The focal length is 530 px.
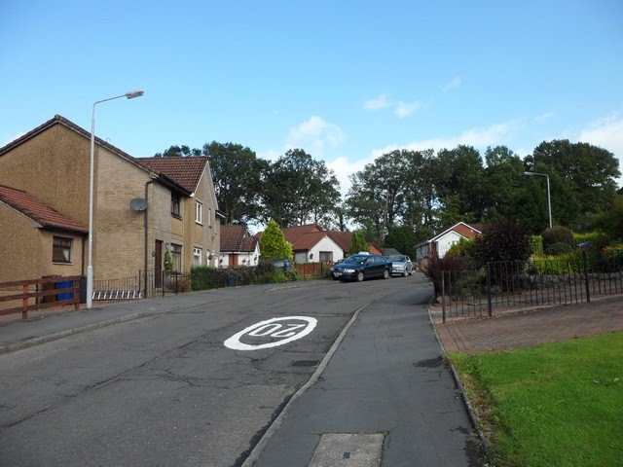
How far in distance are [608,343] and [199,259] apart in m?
26.9

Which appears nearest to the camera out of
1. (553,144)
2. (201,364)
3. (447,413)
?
(447,413)

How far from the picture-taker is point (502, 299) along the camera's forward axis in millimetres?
14102

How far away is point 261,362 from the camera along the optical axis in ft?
30.8

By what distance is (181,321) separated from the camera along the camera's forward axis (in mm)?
14352

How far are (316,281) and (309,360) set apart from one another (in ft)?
77.0

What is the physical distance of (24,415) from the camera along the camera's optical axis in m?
6.45

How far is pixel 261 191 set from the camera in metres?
79.2

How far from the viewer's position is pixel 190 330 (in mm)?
12836

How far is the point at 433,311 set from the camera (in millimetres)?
14711

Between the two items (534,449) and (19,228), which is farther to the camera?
(19,228)

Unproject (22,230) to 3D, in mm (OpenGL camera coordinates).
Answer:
(-11650, 138, -21203)

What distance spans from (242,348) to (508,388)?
5.79m

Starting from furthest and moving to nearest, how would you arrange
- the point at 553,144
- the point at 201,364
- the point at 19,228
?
the point at 553,144, the point at 19,228, the point at 201,364

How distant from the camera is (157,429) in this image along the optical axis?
580 centimetres

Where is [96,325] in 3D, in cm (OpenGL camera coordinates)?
(-552, -237, -1352)

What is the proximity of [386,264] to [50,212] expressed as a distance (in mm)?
20738

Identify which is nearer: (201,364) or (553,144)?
(201,364)

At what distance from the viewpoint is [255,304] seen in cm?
1867

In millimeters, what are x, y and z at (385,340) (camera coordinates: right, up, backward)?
(1551, -2219, -10938)

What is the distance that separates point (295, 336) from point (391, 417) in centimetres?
624

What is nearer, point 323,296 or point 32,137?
point 323,296

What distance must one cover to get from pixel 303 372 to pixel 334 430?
309cm
